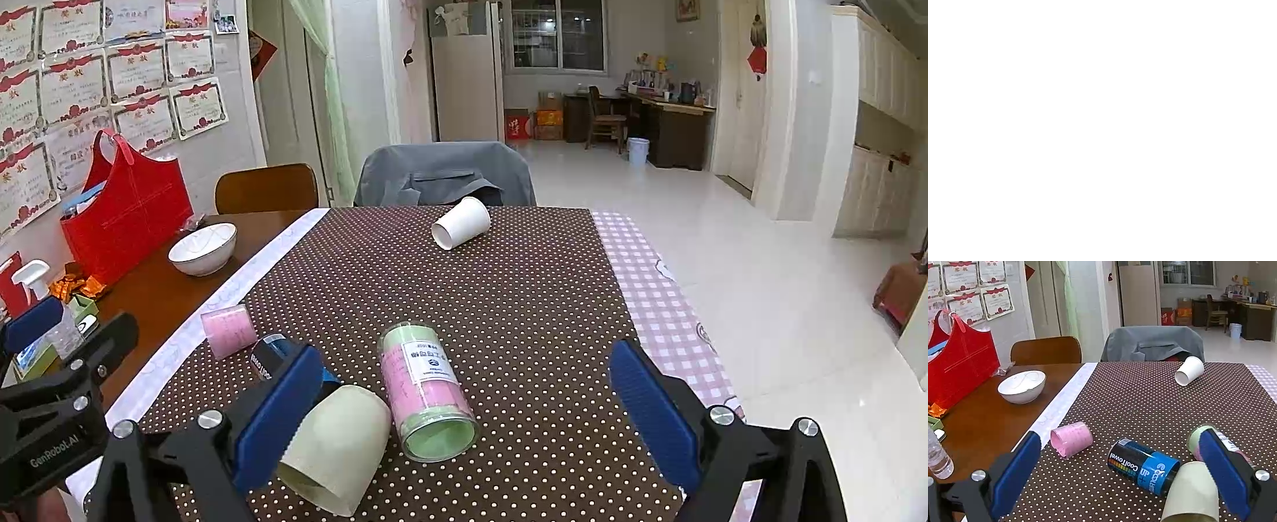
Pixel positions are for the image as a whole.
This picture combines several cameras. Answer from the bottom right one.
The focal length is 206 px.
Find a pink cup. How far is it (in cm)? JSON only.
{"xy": [1071, 440], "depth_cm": 37.8}
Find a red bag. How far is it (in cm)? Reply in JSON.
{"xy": [955, 366], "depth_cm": 63.8}
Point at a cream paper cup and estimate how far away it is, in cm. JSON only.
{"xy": [1191, 501], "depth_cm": 21.1}
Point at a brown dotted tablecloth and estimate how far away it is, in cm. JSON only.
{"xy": [1118, 519], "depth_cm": 26.0}
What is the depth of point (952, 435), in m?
0.454
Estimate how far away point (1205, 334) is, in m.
3.797
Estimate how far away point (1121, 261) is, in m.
3.519
